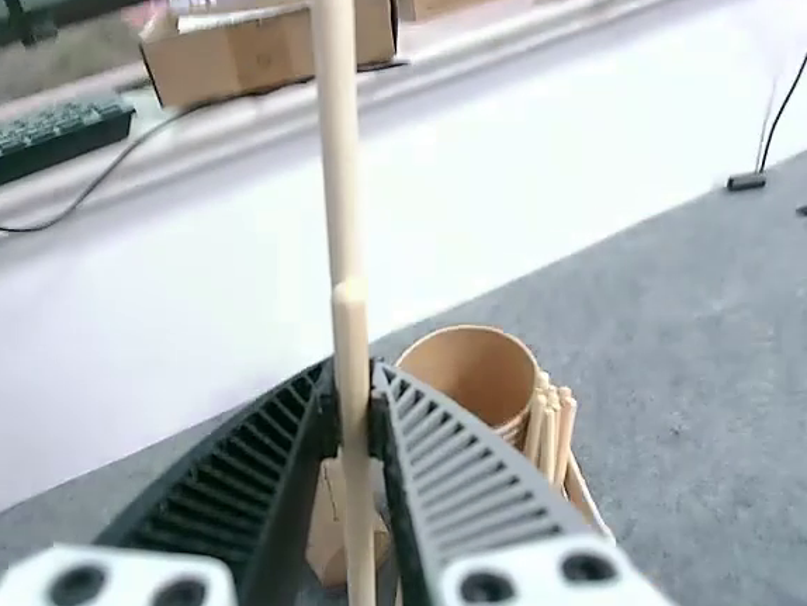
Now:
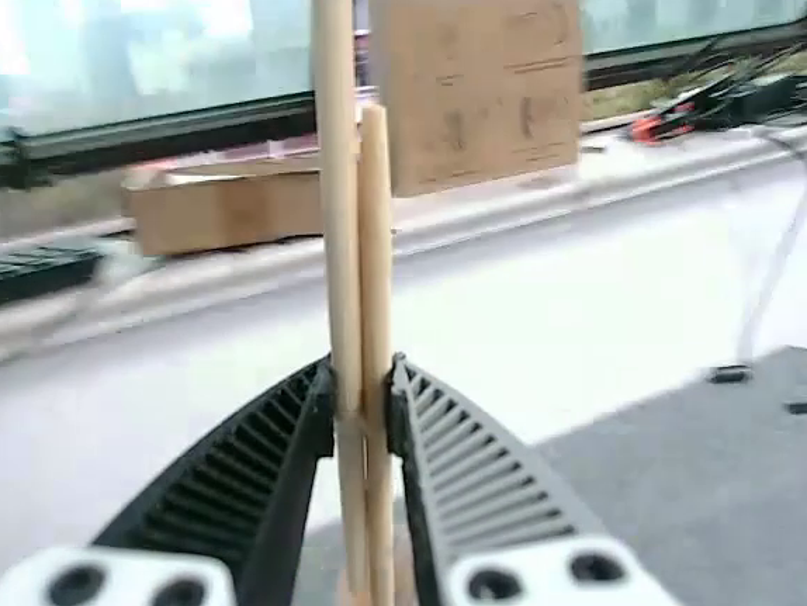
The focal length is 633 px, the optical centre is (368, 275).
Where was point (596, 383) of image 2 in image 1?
[613, 199]
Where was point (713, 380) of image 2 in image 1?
[729, 190]
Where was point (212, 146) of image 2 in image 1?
out of view
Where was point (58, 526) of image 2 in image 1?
[129, 359]
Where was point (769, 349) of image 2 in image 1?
[789, 153]
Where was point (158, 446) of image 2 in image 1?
[206, 286]
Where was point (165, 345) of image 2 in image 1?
[199, 193]
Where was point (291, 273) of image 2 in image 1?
[311, 114]
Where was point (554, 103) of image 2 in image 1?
out of view
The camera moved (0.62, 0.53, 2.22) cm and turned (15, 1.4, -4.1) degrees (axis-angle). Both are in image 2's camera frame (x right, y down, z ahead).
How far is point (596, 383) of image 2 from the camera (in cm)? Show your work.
Match in image 1: (613, 199)
Lens distortion: small
Corrected for the turn = (613, 199) rotated by (-15, -1.4, 4.1) degrees = (596, 383)
Shift in x = 596 - 596 = 0 px, too small to triangulate
Depth ~ 64.7 cm
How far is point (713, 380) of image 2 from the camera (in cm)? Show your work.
Match in image 1: (729, 190)
Lens distortion: small
Corrected for the turn = (729, 190) rotated by (-15, -1.4, 4.1) degrees = (709, 382)
Shift in x = 709 - 713 = -4 px, too small to triangulate
Depth ~ 69.3 cm
